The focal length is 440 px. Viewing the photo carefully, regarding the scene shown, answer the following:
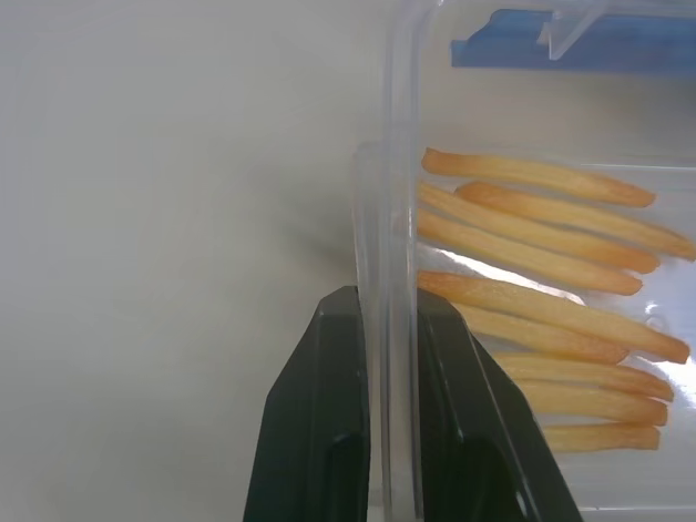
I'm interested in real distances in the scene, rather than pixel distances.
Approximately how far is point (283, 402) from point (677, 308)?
11.5 centimetres

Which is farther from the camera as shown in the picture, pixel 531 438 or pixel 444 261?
pixel 444 261

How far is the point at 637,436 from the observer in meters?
0.113

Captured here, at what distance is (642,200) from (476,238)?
6.0cm

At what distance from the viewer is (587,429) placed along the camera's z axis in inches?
4.41

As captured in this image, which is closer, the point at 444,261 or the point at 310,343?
the point at 310,343

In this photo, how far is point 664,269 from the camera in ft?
0.400

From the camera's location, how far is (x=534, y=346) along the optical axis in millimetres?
110

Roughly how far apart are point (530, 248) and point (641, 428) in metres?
0.055

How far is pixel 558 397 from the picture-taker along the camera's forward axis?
0.108 m

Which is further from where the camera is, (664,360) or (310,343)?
(664,360)

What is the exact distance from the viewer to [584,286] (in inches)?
4.75

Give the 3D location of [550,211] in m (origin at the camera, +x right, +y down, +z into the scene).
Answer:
(0.055, -0.014, 0.118)

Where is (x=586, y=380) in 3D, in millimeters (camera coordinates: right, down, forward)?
(61, 30, 110)

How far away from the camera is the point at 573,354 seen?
4.31 inches

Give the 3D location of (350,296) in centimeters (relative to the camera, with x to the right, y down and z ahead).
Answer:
(0.1, 0.7, 8.4)

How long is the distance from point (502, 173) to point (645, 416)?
7.4 centimetres

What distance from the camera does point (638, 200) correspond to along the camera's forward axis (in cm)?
13.3

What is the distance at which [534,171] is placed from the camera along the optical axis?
0.125m

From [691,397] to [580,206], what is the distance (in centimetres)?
6.0

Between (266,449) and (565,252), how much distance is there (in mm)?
96
